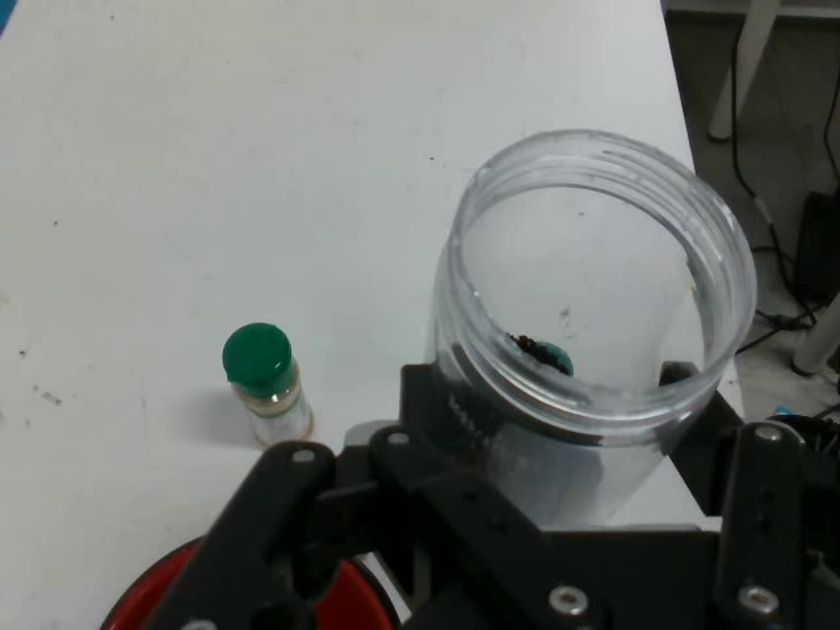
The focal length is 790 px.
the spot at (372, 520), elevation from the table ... 328 millimetres
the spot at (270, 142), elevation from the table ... 0 millimetres
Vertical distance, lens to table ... 466 millimetres
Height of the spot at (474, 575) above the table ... 360 millimetres
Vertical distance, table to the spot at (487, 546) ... 362 millimetres
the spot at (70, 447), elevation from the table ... 0 millimetres
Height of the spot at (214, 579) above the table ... 359 millimetres
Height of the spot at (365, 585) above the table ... 61 millimetres
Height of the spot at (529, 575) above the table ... 366 millimetres
